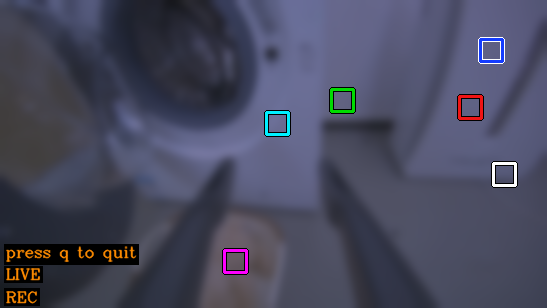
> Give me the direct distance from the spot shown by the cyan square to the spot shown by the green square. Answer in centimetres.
~58.4cm
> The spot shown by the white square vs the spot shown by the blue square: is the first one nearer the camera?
no
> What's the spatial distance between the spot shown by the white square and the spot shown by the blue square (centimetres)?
~45.1cm
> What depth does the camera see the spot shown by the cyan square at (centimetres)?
~47.2cm
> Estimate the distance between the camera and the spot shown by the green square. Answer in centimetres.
~94.2cm
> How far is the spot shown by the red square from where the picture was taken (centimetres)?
~52.5cm
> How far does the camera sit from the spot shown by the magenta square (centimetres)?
~46.9cm
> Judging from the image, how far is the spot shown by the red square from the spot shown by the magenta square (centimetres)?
~69.8cm
